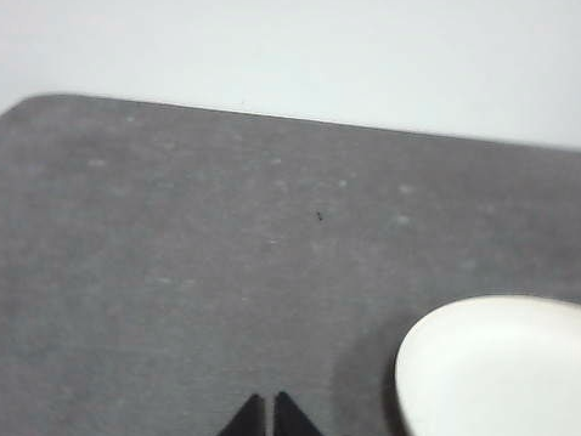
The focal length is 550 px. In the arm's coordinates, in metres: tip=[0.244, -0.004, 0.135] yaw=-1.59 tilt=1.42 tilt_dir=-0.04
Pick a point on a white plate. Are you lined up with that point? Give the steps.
White plate: at (524, 391)
Where the gripper would land, going straight down: below the picture
Gap right in the picture ≈ 0.155 m
Gap up in the picture ≈ 0.149 m
Picture right, in the arm's axes = (cos(yaw), sin(yaw)) = (cos(-1.59), sin(-1.59)) = (-0.019, -1.000)
Picture up, in the arm's axes = (-sin(yaw), cos(yaw)) = (1.000, -0.019)
Move = gap right * picture right + gap up * picture up = 0.155 * (-0.019, -1.000) + 0.149 * (1.000, -0.019) = (0.146, -0.158) m
Goal = tip + move = (0.244, -0.004) + (0.146, -0.158) = (0.390, -0.162) m
Distance to move = sqrt(0.146^2 + (-0.158)^2) = 0.215 m
Lined up (within 0.02 m)? 0.215 >= 0.02, so no
